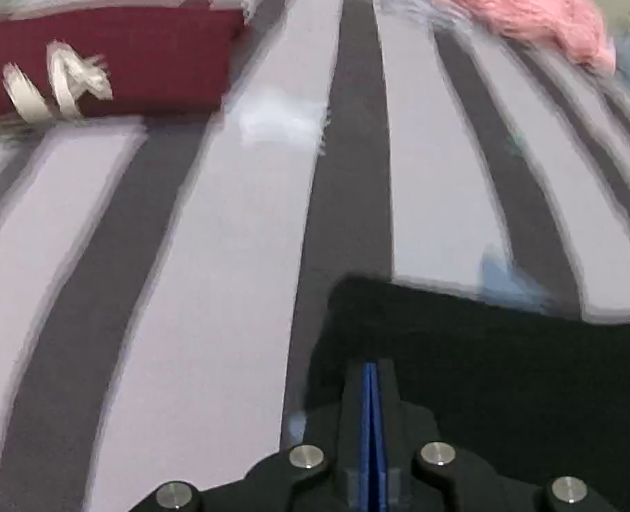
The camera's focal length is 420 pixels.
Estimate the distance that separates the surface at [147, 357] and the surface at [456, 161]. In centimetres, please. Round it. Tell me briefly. Approximately 20 cm.
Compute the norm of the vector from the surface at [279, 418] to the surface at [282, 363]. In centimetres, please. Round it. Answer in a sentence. That's roughly 2 cm.
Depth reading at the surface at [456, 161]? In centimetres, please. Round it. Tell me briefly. Approximately 25 cm.
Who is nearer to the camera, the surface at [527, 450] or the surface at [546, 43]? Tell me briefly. the surface at [527, 450]
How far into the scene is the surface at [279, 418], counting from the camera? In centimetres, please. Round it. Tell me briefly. Estimated at 13 cm.
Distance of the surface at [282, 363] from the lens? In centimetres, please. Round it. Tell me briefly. About 15 cm from the camera.
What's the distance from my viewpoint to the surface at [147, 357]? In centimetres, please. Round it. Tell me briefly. Roughly 14 cm.
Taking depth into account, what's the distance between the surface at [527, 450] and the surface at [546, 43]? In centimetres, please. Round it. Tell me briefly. approx 56 cm
